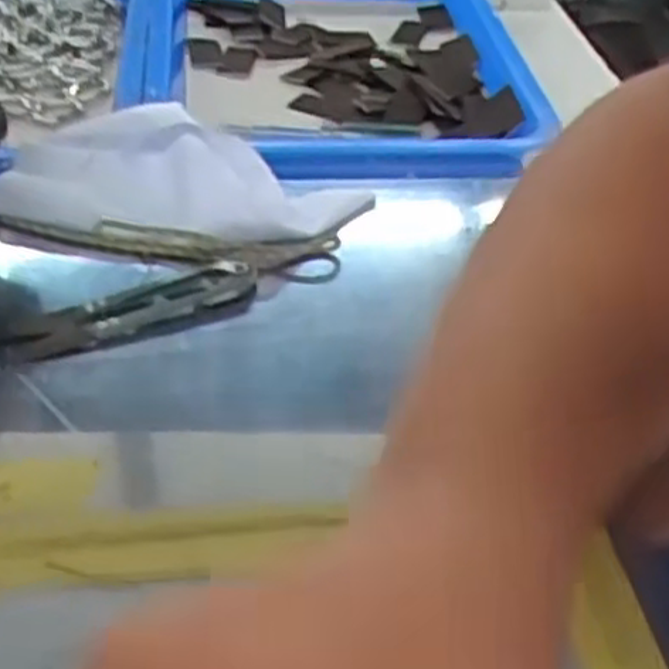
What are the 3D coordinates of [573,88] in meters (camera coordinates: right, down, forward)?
(0.205, -0.210, 0.813)

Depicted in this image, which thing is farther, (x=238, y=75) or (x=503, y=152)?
(x=238, y=75)

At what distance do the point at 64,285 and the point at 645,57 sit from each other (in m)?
2.36

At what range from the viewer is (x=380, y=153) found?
1.639ft

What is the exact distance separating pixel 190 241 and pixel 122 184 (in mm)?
47

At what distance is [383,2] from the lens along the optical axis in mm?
685

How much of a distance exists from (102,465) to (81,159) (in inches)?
7.03

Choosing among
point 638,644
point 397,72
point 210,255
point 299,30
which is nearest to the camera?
point 638,644

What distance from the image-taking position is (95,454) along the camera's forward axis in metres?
0.33

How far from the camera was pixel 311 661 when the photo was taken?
6.35 inches

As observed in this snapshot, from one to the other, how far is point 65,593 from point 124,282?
0.17m

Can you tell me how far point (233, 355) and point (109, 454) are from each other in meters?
0.07

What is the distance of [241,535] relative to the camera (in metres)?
0.30

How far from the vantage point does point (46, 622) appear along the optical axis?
0.28m

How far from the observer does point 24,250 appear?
422 millimetres

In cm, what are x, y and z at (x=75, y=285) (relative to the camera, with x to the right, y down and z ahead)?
(-11.2, -2.1, 41.6)

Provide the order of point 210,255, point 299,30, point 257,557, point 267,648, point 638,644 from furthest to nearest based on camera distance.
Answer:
point 299,30
point 210,255
point 257,557
point 638,644
point 267,648

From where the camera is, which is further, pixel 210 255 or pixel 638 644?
pixel 210 255

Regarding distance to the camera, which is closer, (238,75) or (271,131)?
(271,131)

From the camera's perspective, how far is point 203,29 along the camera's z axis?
642 millimetres

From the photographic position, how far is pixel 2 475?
31.3cm

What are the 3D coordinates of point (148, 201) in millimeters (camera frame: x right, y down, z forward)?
(-83, -59, 430)

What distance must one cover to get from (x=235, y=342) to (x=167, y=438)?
0.181ft
